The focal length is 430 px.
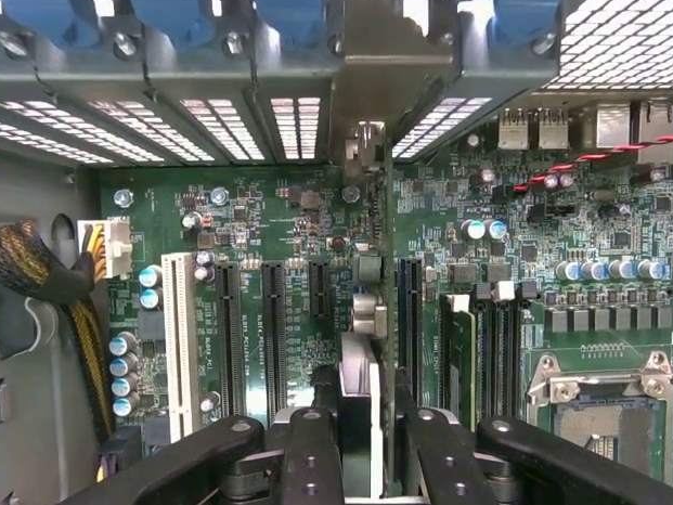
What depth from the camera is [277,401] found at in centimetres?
19.5

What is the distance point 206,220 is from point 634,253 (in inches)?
7.96

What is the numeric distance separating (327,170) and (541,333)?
12.7 cm

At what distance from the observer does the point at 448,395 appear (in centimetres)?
19.5

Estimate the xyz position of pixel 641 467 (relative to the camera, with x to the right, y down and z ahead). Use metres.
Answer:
(0.150, 0.106, 0.207)

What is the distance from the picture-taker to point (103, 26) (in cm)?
7.9

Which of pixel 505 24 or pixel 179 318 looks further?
pixel 179 318

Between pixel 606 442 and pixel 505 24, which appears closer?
pixel 505 24

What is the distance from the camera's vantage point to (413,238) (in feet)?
0.644

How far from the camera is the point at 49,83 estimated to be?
0.275 ft

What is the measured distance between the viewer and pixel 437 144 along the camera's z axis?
0.510 feet

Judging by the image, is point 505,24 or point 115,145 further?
point 115,145

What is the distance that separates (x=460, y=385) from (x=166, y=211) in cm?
14.9

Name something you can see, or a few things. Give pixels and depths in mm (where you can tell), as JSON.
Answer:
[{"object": "processor socket", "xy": [608, 393], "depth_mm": 205}, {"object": "gpu", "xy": [363, 366]}]

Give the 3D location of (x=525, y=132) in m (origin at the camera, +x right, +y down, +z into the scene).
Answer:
(0.080, -0.051, 0.181)

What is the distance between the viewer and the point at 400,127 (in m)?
0.135

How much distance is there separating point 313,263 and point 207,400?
2.96 inches

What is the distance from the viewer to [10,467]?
0.450 ft
